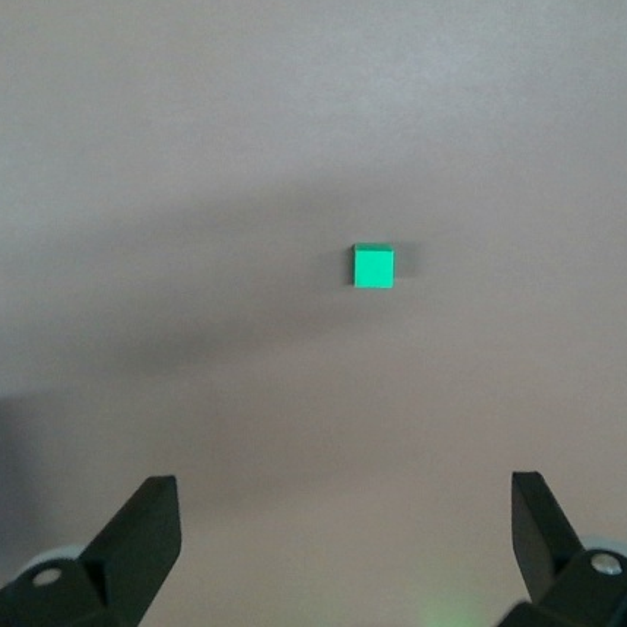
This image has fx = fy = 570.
Estimate how much forward motion is left before the fingertips draw level with the green cube. Tell me briefly.

36.7 centimetres from the fingertips.

Does the hand's line of travel pass the green cube at a distance of 1.6 centimetres or less?

Nope.

